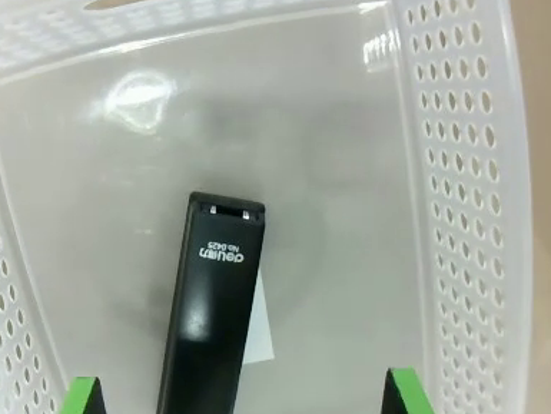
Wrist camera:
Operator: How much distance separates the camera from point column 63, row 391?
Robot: 23.5 cm
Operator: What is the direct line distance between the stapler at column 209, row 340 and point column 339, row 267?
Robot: 7.4 cm
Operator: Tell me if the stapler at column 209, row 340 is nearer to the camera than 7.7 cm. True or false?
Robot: false
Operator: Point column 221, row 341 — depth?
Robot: 19.2 cm
